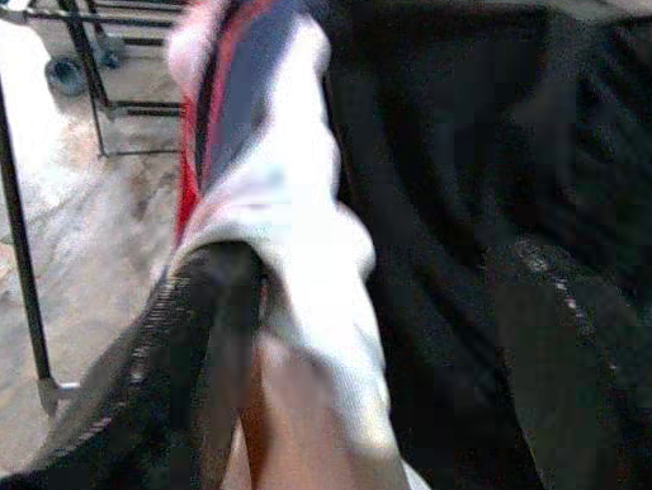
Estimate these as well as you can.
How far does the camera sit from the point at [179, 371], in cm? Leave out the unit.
6.3

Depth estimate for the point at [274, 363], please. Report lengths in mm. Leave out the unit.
98

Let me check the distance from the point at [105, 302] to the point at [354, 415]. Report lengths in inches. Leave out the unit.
33.3

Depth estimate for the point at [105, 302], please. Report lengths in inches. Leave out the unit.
33.5

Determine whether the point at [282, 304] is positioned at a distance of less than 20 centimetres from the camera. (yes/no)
yes

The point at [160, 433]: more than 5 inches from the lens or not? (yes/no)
no

